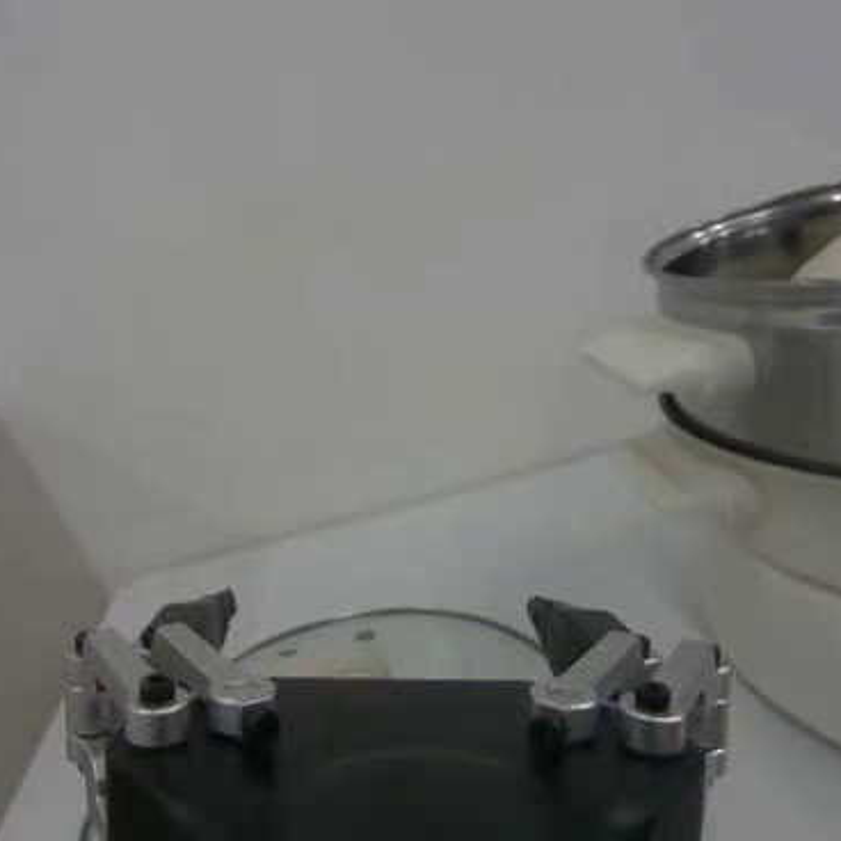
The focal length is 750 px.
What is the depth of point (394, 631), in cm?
50.6
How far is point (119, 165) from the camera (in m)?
0.599
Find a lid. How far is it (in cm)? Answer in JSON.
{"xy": [410, 643], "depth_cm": 49.1}
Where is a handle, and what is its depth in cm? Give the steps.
Position in the image: (659, 355)
Endpoints: (594, 342), (752, 379)
Span in the image = √((752 - 594)² + (379 - 342)²) = 162 px
Actual span ≈ 7.3 cm
Distance = focal length · actual span / span in the image = 750 · 7.3 / 162 = 33.8 cm
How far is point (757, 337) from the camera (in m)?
0.289
